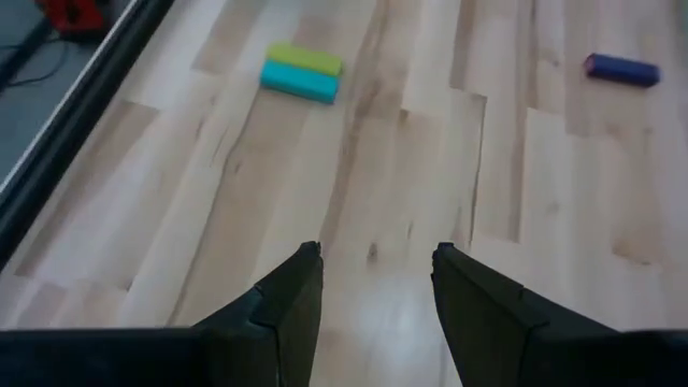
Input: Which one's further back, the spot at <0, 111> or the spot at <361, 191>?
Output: The spot at <0, 111>, it's more distant.
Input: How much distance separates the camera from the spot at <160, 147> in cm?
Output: It's 31.8 centimetres away.
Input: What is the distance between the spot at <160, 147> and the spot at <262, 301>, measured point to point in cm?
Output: roughly 30.1 centimetres
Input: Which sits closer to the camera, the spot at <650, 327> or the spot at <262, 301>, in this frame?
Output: The spot at <262, 301> is in front.
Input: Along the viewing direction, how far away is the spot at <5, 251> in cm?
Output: That's 26.9 centimetres.
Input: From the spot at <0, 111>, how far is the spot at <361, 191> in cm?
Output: Just about 157.8 centimetres.
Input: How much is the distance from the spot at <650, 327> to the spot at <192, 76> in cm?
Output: About 47.8 centimetres apart.
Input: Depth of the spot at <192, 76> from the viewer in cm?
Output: It's about 34.9 centimetres away.
